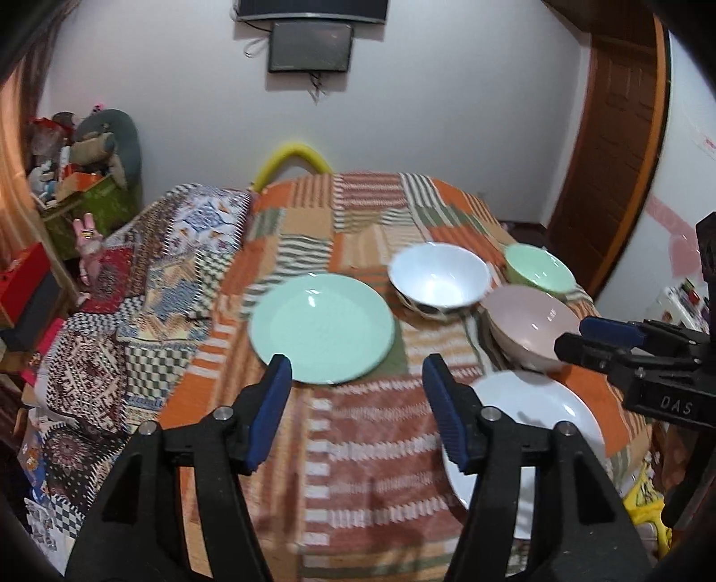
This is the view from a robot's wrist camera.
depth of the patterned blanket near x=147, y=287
20 in

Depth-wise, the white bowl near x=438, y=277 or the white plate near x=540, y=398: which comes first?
the white plate

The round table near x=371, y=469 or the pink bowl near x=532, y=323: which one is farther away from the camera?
the pink bowl

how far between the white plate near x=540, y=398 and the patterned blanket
30 in

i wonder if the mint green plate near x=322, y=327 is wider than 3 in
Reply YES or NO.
YES

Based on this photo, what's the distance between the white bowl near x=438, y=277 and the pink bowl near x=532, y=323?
7 in

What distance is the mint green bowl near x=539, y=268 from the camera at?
17 in

